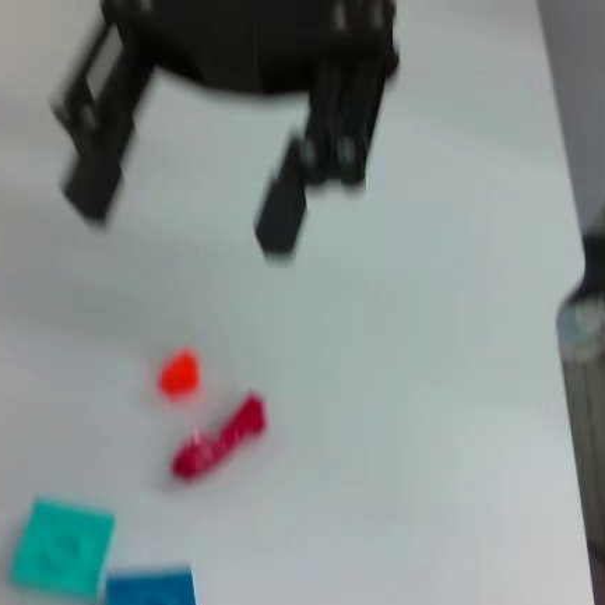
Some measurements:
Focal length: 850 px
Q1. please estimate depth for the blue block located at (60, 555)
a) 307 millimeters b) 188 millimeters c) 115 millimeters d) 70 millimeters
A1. a

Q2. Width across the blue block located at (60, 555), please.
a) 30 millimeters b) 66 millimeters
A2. a

